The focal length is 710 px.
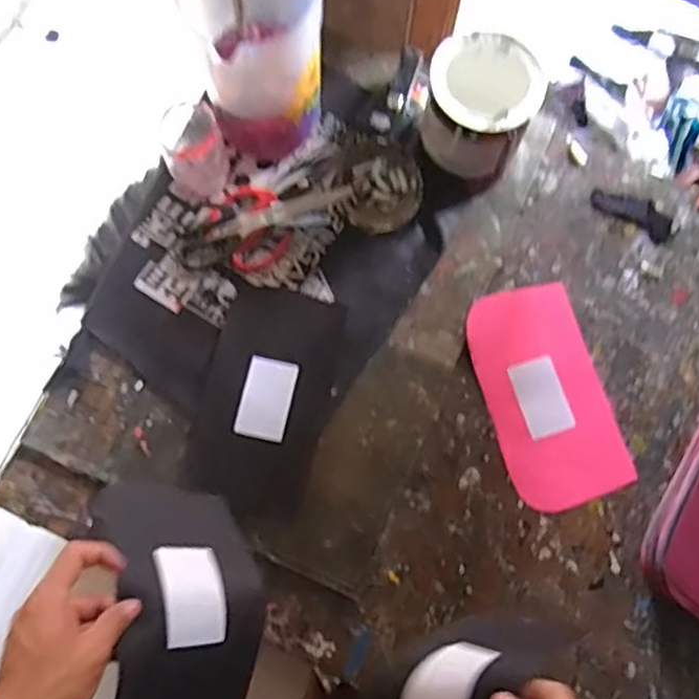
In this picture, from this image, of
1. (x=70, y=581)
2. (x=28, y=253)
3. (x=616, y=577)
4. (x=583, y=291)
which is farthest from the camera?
(x=28, y=253)

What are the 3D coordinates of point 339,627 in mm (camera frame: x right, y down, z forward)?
(-10, 272, 697)

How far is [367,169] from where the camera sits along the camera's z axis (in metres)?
0.786

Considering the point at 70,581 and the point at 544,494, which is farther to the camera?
the point at 544,494

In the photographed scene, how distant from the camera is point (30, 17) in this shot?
1.590 metres

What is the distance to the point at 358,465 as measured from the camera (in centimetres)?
73.6

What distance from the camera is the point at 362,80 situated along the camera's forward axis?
838 millimetres

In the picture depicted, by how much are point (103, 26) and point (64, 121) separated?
239 millimetres

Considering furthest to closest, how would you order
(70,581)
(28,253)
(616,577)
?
(28,253) → (616,577) → (70,581)

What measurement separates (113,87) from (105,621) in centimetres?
155.7

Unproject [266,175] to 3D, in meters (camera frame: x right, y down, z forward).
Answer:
(-0.094, -0.198, 0.811)

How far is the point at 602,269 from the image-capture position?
79.4 cm

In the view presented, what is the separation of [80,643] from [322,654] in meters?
0.286

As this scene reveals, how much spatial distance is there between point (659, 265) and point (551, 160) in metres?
0.170

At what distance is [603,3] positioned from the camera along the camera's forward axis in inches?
61.33

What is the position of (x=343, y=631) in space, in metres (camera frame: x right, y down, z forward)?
(-0.006, 0.275, 0.695)

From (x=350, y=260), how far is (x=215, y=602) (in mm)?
382

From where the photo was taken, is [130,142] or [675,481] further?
[130,142]

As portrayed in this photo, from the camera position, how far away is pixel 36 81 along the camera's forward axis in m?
1.646

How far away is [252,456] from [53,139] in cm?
130.6

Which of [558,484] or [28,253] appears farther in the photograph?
[28,253]

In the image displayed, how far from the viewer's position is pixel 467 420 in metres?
0.753

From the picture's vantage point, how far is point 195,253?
78.3cm
